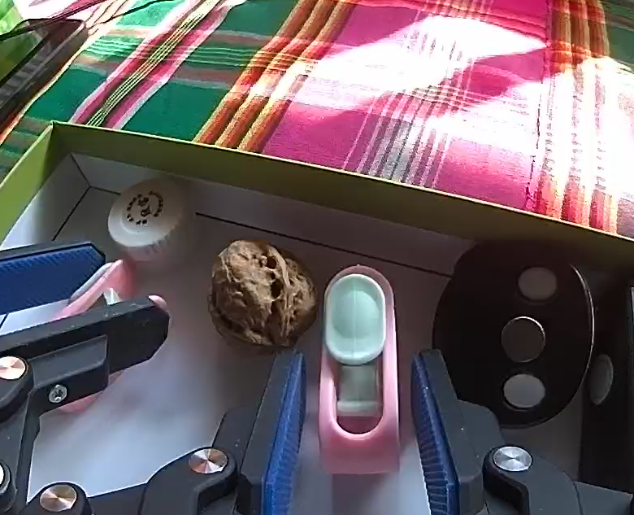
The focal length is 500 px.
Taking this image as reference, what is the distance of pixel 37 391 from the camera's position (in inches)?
3.59

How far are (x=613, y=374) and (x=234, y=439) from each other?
3.38 inches

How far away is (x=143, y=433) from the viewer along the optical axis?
0.427 ft

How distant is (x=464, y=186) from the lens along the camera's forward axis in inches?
6.38

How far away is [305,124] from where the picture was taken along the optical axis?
18.6cm

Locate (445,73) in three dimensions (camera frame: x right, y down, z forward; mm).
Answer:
(53, -77, 195)

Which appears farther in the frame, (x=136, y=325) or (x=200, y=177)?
(x=200, y=177)

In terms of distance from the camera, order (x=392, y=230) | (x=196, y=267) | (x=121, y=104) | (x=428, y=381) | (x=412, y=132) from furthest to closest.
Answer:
1. (x=121, y=104)
2. (x=412, y=132)
3. (x=196, y=267)
4. (x=392, y=230)
5. (x=428, y=381)

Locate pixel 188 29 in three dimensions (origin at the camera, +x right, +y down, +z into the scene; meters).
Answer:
(-0.070, -0.119, 0.239)

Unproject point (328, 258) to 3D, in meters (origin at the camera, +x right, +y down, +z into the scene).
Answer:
(0.004, 0.000, 0.150)

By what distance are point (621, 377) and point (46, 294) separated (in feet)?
0.512

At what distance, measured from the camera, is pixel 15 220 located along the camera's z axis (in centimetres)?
15.0

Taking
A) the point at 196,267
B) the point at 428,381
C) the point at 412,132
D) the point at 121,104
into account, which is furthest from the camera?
the point at 121,104

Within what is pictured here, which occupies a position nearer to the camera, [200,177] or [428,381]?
[428,381]

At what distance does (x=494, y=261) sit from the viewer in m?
0.120

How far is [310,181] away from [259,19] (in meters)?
0.145

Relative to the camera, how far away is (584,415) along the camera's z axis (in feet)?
0.366

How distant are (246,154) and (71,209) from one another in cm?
8.7

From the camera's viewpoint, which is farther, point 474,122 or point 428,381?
point 474,122

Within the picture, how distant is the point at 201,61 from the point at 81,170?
0.082 m

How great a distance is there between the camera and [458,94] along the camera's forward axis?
18.7cm

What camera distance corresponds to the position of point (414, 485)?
4.52 inches

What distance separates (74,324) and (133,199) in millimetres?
55
